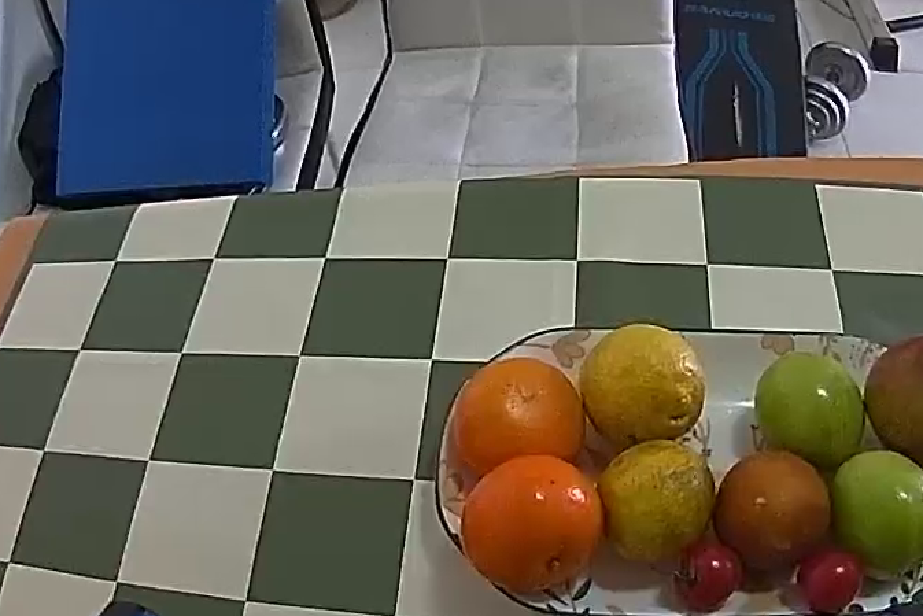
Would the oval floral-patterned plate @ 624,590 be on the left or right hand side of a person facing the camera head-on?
left
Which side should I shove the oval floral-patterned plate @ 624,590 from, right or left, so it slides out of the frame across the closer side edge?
left
